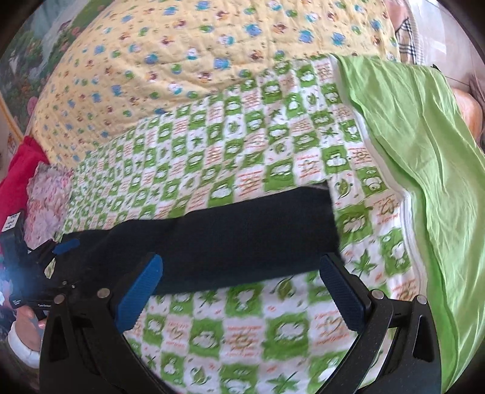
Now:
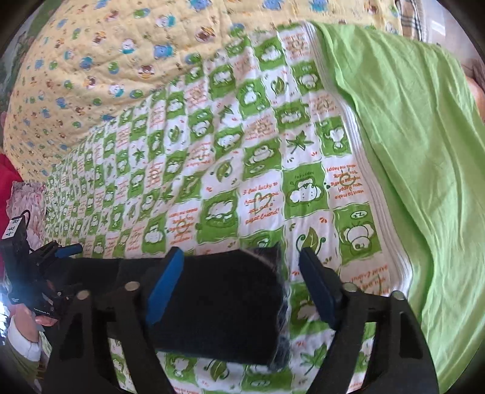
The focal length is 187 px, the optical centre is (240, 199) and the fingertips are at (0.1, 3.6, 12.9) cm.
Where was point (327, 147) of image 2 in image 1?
[347, 137]
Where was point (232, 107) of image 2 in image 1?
[280, 110]
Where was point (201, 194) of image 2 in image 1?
[264, 162]
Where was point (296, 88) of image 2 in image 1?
[323, 101]
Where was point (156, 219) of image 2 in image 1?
[223, 181]
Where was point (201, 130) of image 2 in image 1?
[255, 125]
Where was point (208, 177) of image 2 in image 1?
[268, 152]
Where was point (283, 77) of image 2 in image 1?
[315, 93]
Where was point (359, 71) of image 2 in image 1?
[366, 90]
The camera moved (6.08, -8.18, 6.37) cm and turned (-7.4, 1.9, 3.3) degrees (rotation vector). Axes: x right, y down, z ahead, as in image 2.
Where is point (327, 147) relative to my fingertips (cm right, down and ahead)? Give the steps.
Match in image 1: (347, 137)
Lens distortion: too large to triangulate
Estimated depth: about 16.2 cm
Right of the camera: about 8.4 cm
Down from the camera: about -5.0 cm
Offset = (right, down, depth) - fingertips = (8.4, -5.0, 16.2) - (0.1, 3.6, 12.9) = (8.3, -8.6, 3.3) cm
Between the fingers? no
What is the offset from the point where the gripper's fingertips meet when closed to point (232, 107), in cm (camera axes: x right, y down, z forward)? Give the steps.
Match in image 1: (280, 110)
Lens distortion: too large to triangulate
Estimated depth: about 21.5 cm
Right of the camera: about -1.1 cm
Down from the camera: about -11.7 cm
Offset = (right, down, depth) - fingertips = (-1.1, -11.7, 21.5) - (0.1, 3.6, 12.9) = (-1.2, -15.3, 8.6) cm
Between the fingers? no
